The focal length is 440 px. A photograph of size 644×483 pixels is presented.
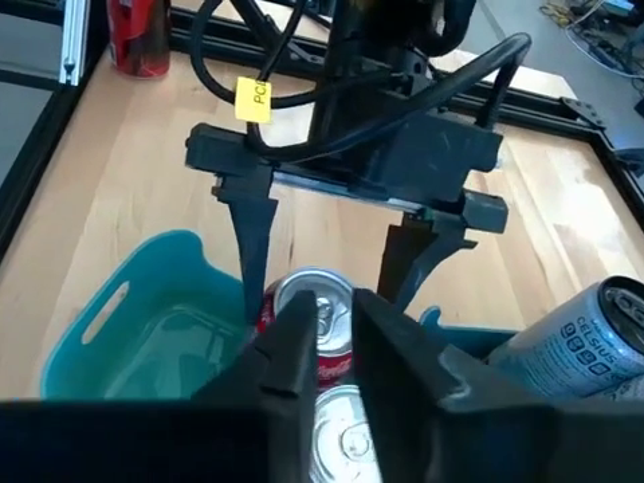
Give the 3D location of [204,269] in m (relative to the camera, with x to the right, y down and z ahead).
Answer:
(-0.088, 0.021, 0.323)

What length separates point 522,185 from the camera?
0.588m

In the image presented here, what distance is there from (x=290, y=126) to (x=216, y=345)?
292 millimetres

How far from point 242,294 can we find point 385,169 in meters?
0.177

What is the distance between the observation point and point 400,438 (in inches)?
3.06

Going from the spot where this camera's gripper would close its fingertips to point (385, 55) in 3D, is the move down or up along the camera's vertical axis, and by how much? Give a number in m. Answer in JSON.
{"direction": "up", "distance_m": 0.108}

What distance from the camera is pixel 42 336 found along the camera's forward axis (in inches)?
12.06

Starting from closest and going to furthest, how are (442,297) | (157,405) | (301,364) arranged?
(157,405), (301,364), (442,297)

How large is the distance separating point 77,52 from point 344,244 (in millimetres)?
354

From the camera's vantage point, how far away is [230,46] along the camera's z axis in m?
0.557

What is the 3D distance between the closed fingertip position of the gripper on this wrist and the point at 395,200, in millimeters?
139

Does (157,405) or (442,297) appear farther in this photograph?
(442,297)

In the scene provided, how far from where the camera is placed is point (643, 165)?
2.202ft

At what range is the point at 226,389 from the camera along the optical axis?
6.1cm

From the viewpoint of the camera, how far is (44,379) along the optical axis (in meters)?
0.219

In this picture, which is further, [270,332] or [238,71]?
[238,71]

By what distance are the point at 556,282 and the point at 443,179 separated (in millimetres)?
372

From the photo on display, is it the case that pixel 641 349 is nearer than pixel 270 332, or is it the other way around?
pixel 270 332

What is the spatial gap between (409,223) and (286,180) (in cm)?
8.5

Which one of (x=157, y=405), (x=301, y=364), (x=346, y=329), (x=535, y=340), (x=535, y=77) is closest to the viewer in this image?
(x=157, y=405)

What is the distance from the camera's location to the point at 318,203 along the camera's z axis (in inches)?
18.30

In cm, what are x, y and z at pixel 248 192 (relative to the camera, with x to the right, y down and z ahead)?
(-3.5, -2.3, 20.7)

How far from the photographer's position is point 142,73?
486 millimetres

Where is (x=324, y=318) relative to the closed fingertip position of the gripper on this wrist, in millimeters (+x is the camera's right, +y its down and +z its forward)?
(-3, 23, 128)

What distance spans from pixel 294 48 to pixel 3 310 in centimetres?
44.9

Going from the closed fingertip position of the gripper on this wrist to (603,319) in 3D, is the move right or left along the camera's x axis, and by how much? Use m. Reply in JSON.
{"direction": "right", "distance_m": 0.155}

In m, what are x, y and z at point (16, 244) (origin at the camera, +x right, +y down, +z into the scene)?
(-0.249, 0.003, 0.340)
